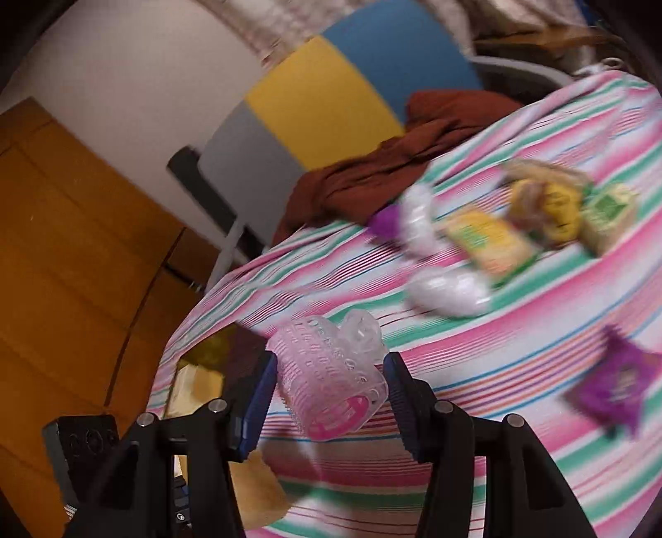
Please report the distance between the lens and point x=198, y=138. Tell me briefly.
From the viewpoint of this photo, point x=198, y=138 is 984 mm away.
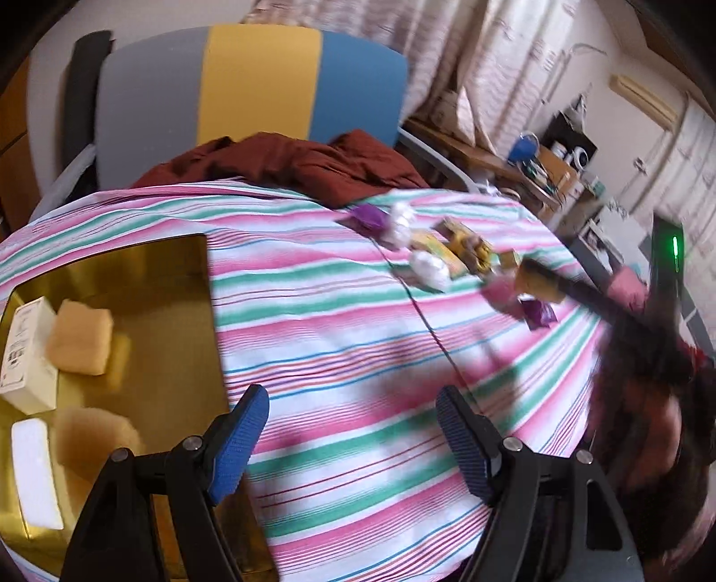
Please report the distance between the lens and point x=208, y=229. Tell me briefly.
From the viewpoint of this photo, point x=208, y=229 is 291 mm away.
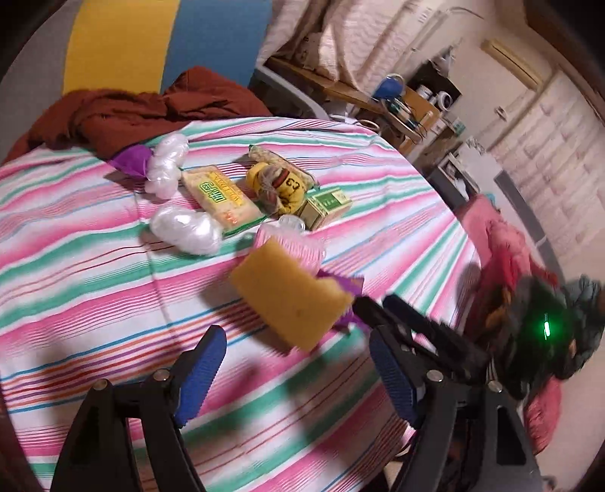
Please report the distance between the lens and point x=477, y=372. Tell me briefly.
From the viewpoint of this photo, point x=477, y=372 is 129 mm away.
